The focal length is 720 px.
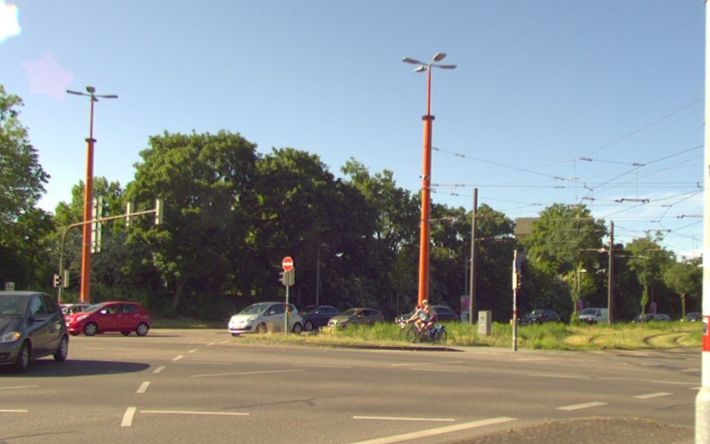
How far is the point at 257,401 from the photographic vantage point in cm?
1167

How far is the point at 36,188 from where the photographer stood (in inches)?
2105

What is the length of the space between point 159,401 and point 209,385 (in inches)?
99.2

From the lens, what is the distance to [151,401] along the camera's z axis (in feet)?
37.4

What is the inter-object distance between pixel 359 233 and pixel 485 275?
20.4m

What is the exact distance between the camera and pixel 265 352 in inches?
944

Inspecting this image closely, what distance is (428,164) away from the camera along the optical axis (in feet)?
107

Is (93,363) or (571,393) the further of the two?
(93,363)

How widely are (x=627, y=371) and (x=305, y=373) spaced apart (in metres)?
10.8

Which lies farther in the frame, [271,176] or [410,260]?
[410,260]

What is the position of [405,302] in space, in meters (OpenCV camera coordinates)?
(4.63, 7.23, 65.43)

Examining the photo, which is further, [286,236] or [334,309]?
[334,309]

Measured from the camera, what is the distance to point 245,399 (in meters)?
11.8

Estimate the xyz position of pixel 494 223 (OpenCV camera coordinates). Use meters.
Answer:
(13.73, 0.20, 70.65)

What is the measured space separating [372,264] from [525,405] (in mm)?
45473

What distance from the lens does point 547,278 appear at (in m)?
78.1

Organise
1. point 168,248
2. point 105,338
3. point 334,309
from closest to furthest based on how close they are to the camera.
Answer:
point 105,338
point 168,248
point 334,309

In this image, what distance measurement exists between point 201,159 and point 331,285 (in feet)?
52.0

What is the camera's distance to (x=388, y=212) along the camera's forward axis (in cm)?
7198

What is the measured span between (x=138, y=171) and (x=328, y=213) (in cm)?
1461

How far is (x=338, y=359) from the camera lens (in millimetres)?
21554

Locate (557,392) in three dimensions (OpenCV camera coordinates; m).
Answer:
(4.10, 3.36, 14.32)

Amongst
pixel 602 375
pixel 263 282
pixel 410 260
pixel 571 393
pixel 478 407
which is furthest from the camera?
pixel 410 260
